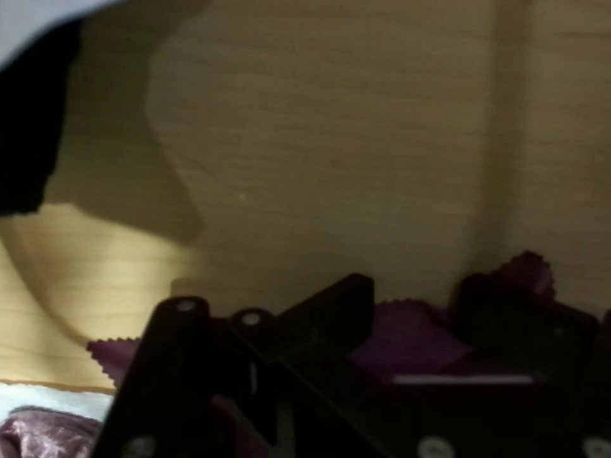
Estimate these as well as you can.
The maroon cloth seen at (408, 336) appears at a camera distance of 14.7 cm.
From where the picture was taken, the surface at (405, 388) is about 8.5 cm away.
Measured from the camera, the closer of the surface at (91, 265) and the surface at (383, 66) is the surface at (383, 66).
